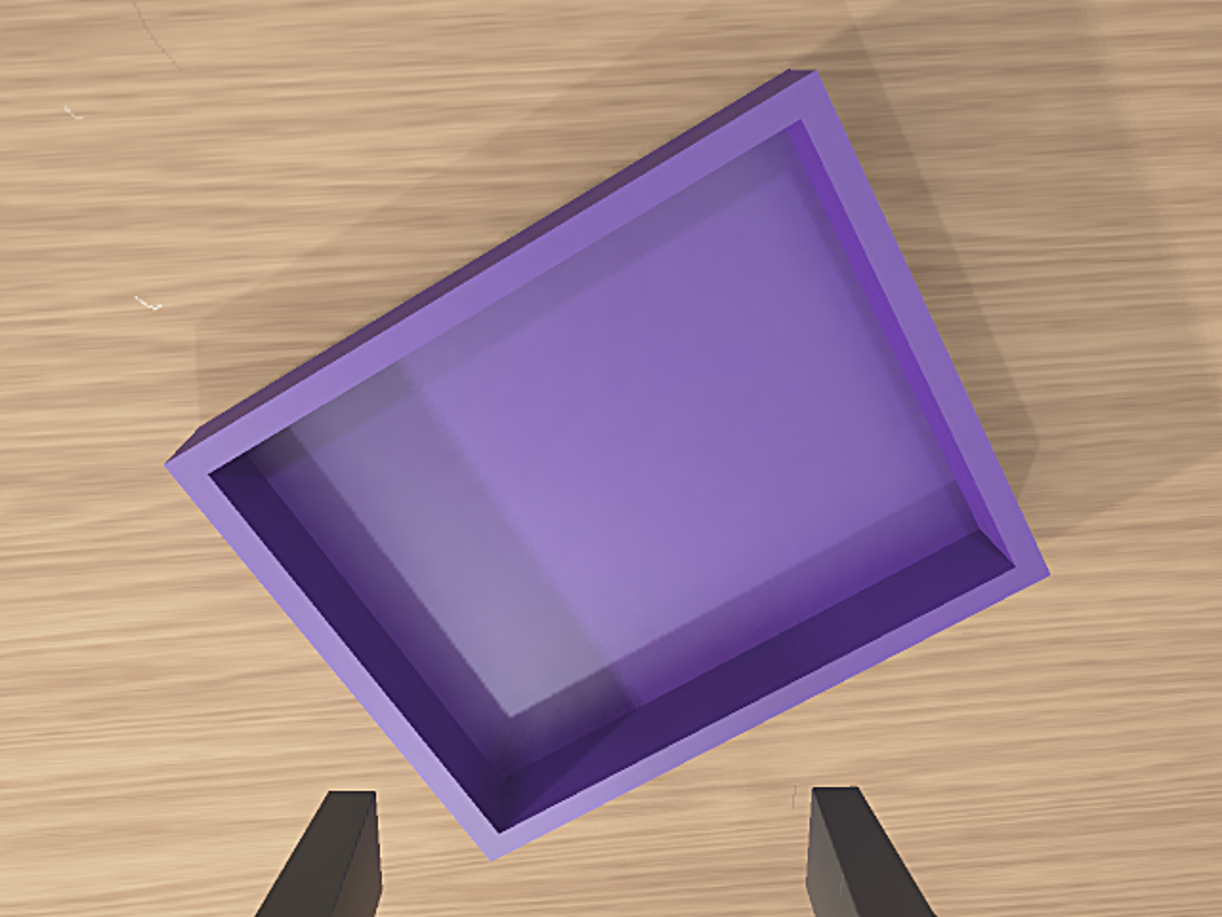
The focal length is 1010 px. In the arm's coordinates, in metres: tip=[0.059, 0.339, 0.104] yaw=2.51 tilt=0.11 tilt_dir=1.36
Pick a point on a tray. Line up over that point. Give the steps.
Tray: pixel (627, 476)
Spot straight below the gripper: (570, 476)
Offset right in the picture ~ 0.013 m
Offset up in the picture ~ -0.001 m
Picture right, in the arm's axes = (cos(yaw), sin(yaw)) = (cos(2.51), sin(2.51)) = (-0.807, 0.590)
Picture up, in the arm's axes = (-sin(yaw), cos(yaw)) = (-0.590, -0.807)
Move = offset right * picture right + offset up * picture up = 0.013 * (-0.807, 0.590) + (-0.001) * (-0.590, -0.807) = (-0.010, 0.008) m
Target = tip + move = (0.059, 0.339) + (-0.010, 0.008) = (0.049, 0.347) m
Distance to move = sqrt((-0.010)**2 + 0.008**2) = 0.013 m
Already lined up (within 0.02 m)? 0.013 < 0.02, so yes
